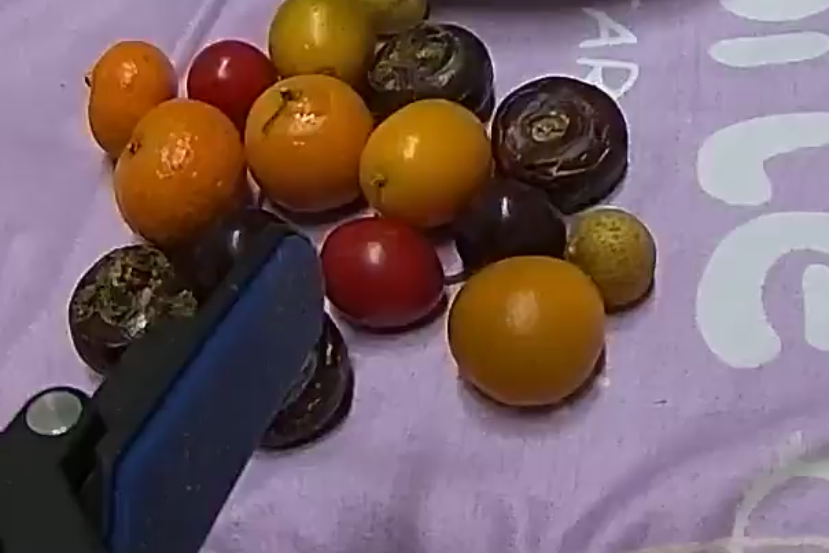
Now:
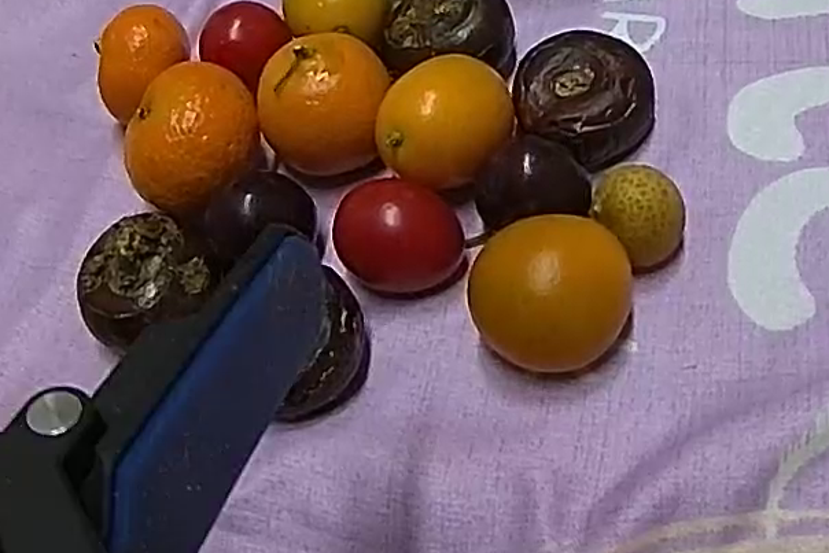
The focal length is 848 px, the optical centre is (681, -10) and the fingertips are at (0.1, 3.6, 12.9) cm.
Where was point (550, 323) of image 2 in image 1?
[527, 359]
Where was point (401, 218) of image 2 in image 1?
[384, 256]
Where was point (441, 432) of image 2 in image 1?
[422, 461]
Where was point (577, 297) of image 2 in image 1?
[553, 333]
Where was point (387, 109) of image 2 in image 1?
[371, 150]
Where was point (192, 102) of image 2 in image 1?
[182, 139]
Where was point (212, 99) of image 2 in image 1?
[201, 137]
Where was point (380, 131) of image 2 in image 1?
[364, 171]
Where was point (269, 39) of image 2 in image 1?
[256, 79]
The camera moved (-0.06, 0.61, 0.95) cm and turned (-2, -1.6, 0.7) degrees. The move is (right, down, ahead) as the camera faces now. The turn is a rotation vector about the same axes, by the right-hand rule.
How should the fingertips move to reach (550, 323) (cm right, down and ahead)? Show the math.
Match in image 1: (527, 359)
Lens distortion: too large to triangulate
Depth ≈ 17.1 cm
Right of the camera ≈ -2.8 cm
Down from the camera ≈ 7.2 cm
Offset = (right, down, depth) − fingertips = (-2.8, 7.2, 17.1) − (0.1, 3.6, 12.9) = (-2.9, 3.6, 4.2) cm
Would closing now pinch that exact spot? no
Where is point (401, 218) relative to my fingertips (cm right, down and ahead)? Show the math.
Match in image 1: (384, 256)
Lens distortion: too large to triangulate
Depth ≈ 19.1 cm
Right of the camera ≈ -6.7 cm
Down from the camera ≈ 5.5 cm
Offset = (right, down, depth) − fingertips = (-6.7, 5.5, 19.1) − (0.1, 3.6, 12.9) = (-6.8, 1.9, 6.2) cm
Would closing now pinch that exact spot? no
